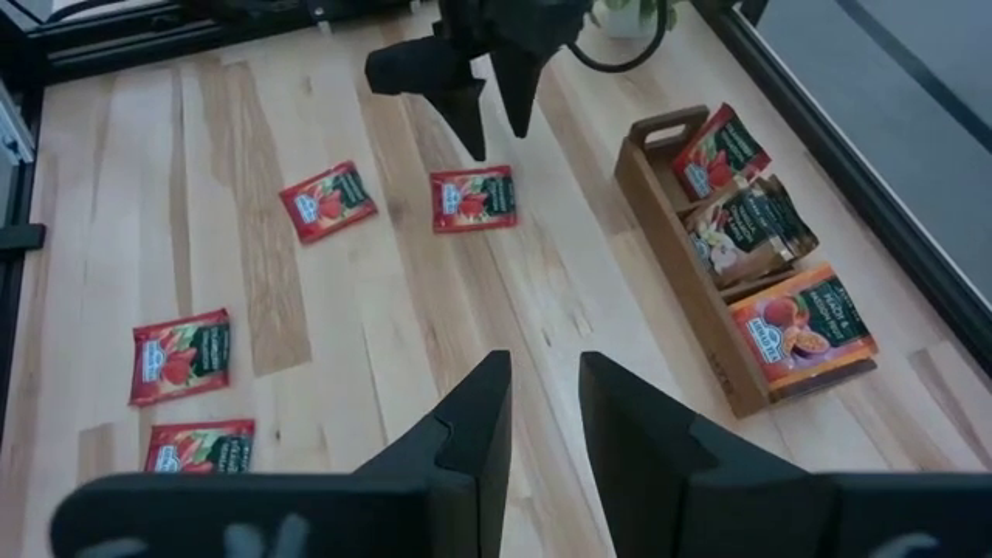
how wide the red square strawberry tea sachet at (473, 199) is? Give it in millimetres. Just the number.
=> 74
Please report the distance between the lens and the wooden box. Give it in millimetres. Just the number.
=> 415
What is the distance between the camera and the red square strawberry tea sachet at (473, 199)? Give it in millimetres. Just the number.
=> 461
